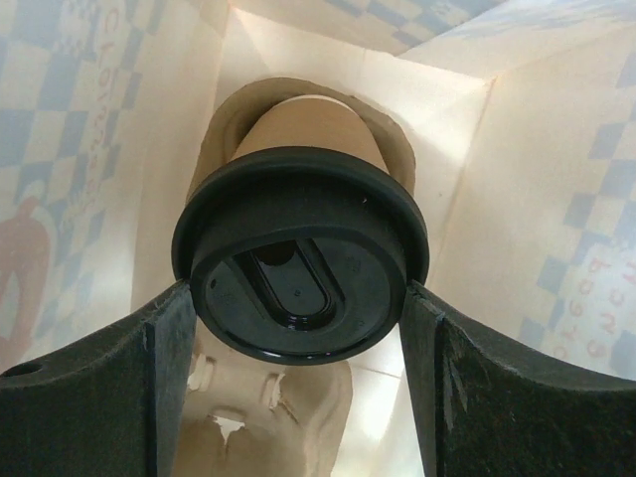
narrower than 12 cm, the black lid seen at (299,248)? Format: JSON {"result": true}
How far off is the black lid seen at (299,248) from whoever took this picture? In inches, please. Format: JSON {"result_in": 5.5}
